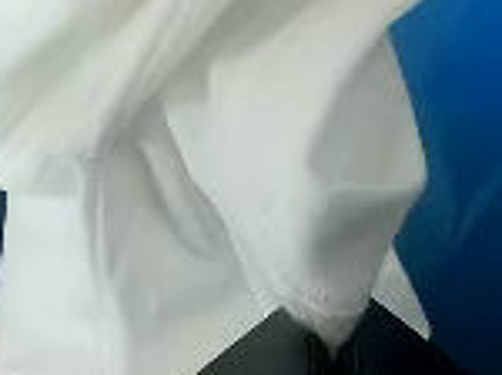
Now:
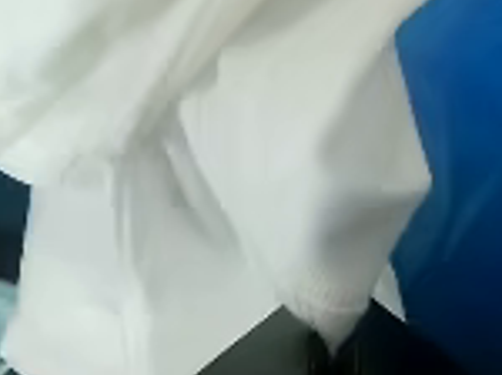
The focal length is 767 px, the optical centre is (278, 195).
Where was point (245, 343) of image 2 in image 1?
on the gripper
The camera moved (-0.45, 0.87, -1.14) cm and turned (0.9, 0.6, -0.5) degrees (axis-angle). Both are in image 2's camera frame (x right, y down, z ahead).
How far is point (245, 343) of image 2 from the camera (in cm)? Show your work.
Same point in image 1: it moves with the camera, so can't triangulate
Estimated depth ~ 13.1 cm
